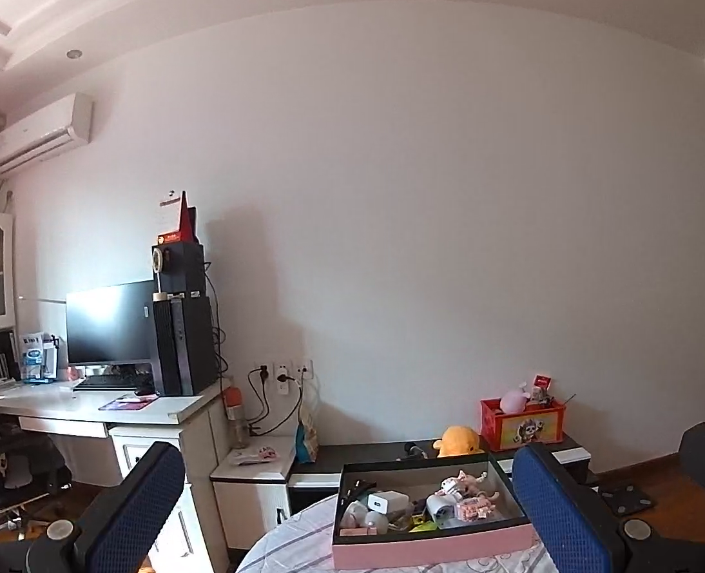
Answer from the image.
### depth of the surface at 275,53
approximately 1.7 m

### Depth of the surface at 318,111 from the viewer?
approximately 1.7 m

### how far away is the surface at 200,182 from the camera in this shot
approximately 1.7 m

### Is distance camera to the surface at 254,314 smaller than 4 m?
yes

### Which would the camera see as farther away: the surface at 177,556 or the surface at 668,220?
the surface at 668,220

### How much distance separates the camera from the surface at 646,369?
approximately 1.6 m

